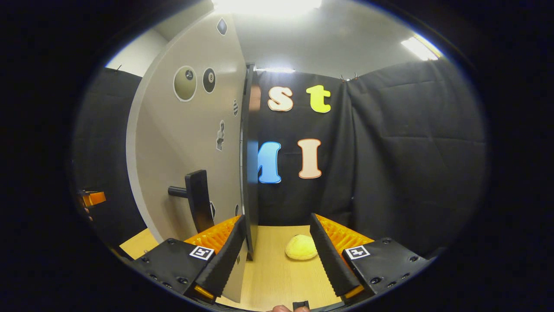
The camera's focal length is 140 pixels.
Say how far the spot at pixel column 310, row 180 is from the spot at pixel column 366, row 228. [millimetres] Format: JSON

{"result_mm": 221}

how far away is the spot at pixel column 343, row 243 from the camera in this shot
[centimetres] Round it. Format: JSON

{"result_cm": 7}

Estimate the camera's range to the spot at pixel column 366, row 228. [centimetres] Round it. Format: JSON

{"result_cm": 26}

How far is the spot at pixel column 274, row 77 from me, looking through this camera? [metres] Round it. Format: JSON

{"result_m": 0.36}

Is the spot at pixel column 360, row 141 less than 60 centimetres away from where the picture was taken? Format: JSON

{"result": true}

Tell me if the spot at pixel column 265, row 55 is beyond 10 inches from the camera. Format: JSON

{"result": true}

